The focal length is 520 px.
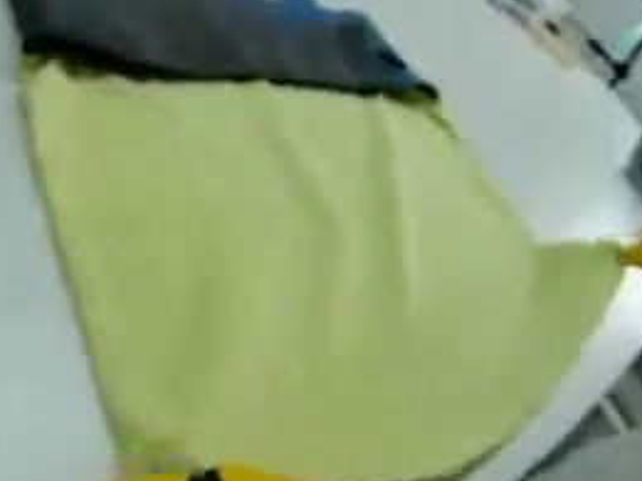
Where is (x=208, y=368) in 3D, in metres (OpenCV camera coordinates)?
(-0.041, 0.049, 0.191)

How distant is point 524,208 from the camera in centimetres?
46.0

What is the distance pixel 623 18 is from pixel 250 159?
5.18 meters

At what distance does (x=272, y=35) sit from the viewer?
39.5cm

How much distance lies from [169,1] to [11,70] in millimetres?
158

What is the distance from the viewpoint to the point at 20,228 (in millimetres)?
184

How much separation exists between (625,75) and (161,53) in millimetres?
2286

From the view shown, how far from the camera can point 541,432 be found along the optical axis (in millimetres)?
277

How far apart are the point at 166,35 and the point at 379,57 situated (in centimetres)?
21.8

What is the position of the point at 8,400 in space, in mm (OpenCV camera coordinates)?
(-99, 54, 143)

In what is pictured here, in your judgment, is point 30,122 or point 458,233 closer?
point 30,122

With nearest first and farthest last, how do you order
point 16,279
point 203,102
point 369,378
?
1. point 16,279
2. point 369,378
3. point 203,102

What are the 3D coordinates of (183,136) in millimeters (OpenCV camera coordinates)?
(-71, -55, 268)

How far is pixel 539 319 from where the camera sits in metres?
0.34

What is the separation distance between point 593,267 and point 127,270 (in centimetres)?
32.8

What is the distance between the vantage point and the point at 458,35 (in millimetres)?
785

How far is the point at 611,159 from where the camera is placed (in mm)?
874

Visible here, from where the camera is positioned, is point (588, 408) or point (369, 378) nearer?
point (369, 378)

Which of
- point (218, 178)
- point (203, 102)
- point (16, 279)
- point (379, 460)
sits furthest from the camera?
point (203, 102)

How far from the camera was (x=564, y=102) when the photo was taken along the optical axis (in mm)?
942

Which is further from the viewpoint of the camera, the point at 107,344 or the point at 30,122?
the point at 30,122

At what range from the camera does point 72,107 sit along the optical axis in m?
0.24

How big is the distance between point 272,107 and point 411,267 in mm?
134
